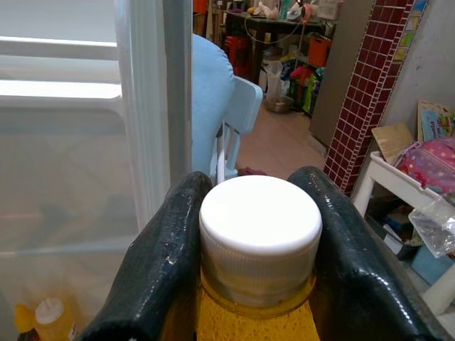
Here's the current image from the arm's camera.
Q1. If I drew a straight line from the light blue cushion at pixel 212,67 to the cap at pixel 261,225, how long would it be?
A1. Straight line: 72.2cm.

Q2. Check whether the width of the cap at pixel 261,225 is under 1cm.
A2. No.

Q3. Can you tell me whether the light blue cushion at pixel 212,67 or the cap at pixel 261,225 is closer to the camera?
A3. Pretty sure it's the cap.

